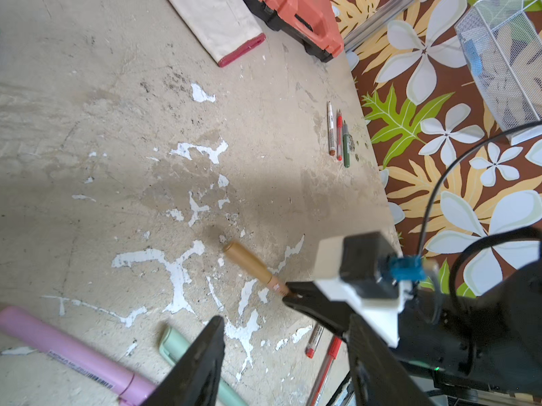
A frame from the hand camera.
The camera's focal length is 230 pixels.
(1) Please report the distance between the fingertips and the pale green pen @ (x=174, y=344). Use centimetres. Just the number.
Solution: 12.9
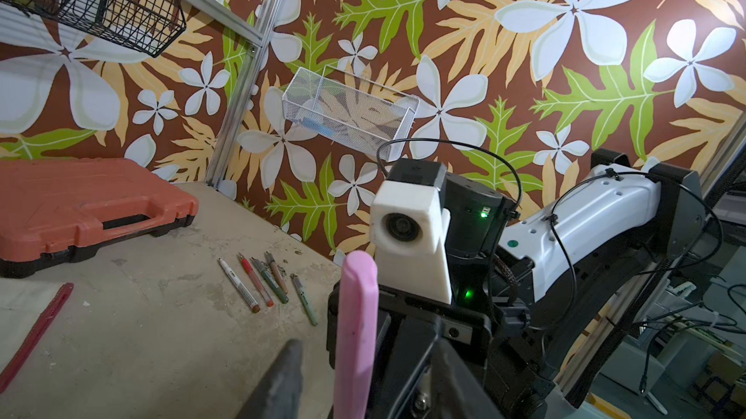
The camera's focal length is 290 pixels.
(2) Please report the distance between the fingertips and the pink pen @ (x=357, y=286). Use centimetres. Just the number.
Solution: 2.5
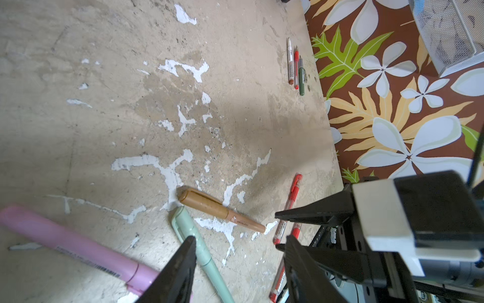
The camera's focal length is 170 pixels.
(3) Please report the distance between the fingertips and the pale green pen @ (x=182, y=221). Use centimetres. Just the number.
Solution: 7.9
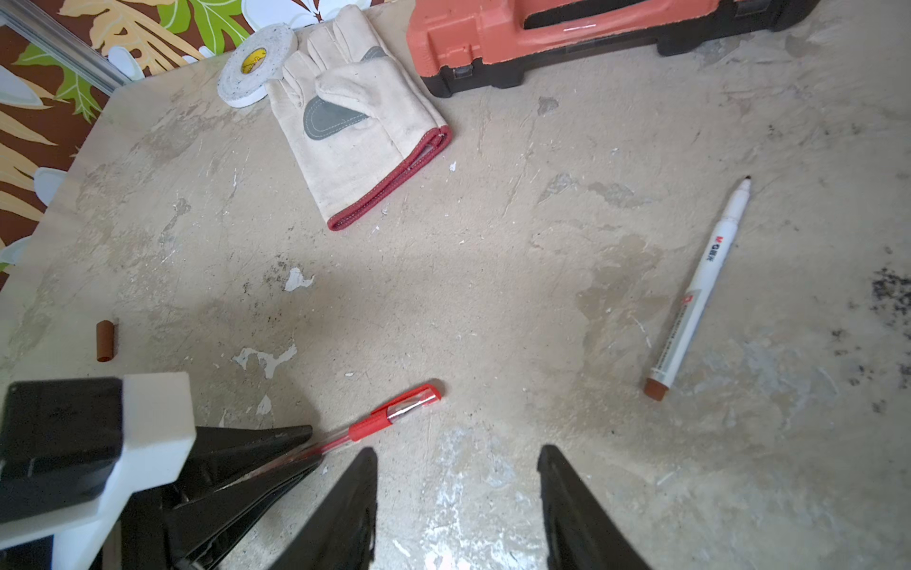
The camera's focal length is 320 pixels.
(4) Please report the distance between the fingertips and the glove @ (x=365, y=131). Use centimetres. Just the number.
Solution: 27.7
